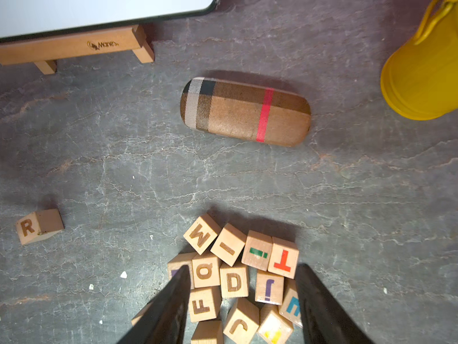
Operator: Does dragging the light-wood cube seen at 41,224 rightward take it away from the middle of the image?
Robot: no
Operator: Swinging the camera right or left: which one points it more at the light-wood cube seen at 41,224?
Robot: left
